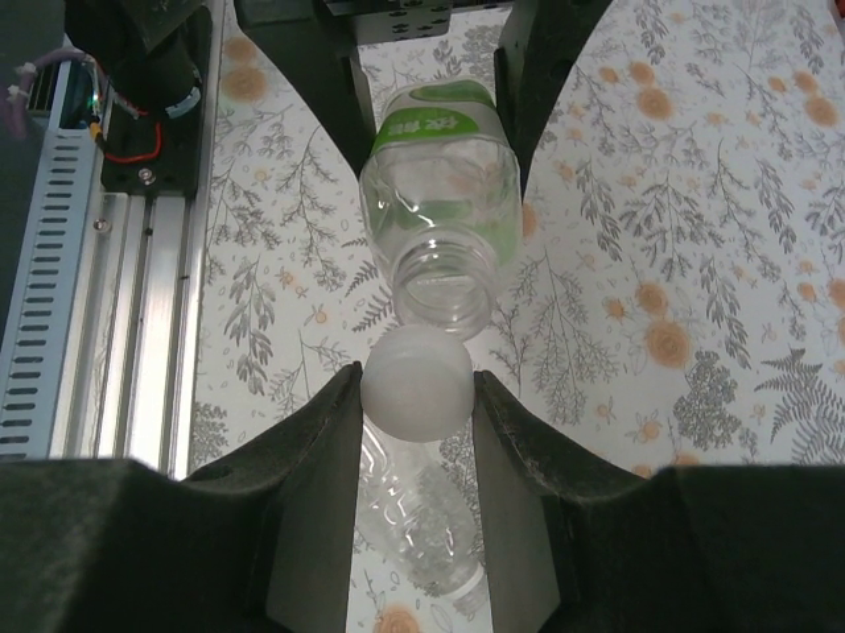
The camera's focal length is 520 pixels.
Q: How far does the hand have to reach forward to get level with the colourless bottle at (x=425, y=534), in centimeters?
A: 3.4
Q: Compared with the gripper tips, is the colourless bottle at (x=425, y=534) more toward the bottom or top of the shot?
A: bottom
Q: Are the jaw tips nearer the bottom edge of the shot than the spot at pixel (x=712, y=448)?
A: no
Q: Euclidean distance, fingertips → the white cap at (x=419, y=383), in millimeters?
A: 12
